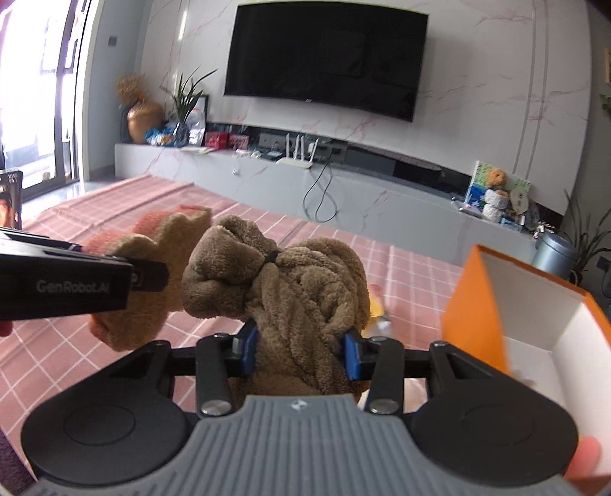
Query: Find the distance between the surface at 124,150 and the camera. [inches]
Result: Roughly 73.7 in from the viewpoint.
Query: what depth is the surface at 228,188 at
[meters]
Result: 1.688 m or so.
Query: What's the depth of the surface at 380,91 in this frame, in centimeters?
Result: I'd estimate 130.8 cm.
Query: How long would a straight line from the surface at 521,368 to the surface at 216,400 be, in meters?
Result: roughly 0.381 m
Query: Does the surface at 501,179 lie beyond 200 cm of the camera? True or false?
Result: false
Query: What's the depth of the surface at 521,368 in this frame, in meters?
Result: 0.265 m.
